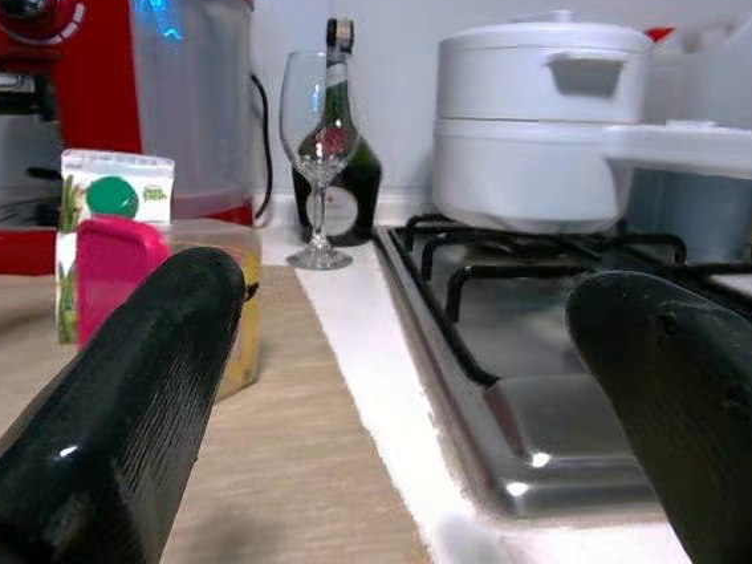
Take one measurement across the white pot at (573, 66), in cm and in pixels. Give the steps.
Physical span ~ 17.4 cm
Edge pixels: (439, 63), (647, 69)
Span in the image = sqrt((647 - 439)**2 + (69 - 63)**2) = 208 px
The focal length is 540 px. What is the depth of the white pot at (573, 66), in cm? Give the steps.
Depth = focal length * physical span / span in the image = 540 * 17.4 / 208 = 45.2 cm
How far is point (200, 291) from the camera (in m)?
0.081
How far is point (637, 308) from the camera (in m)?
0.081
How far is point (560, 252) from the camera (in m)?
0.461
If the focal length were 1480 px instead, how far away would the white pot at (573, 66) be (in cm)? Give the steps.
Depth = focal length * physical span / span in the image = 1480 * 17.4 / 208 = 123.8 cm
